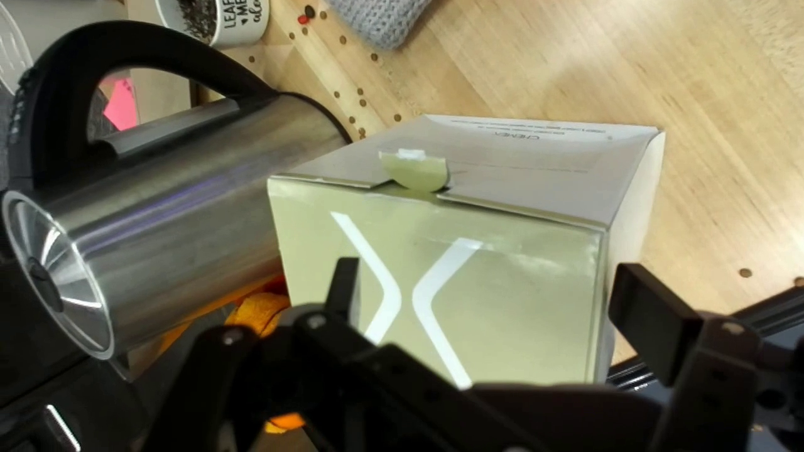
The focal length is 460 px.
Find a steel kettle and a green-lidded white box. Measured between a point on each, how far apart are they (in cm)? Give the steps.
Steel kettle: at (138, 220), depth ≈ 27.9 cm
Green-lidded white box: at (490, 220), depth ≈ 16.7 cm
Offset in the image plane ≈ 19.2 cm
Depth offset = 27.9 - 16.7 = 11.2 cm
Total distance = √(offset in the image plane² + depth offset²) = √(19.2² + 11.2²) = 22.2 cm
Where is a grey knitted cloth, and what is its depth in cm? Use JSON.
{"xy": [380, 19], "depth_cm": 30.0}
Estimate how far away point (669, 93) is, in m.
0.257
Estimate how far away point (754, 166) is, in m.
0.250
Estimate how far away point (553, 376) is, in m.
0.178
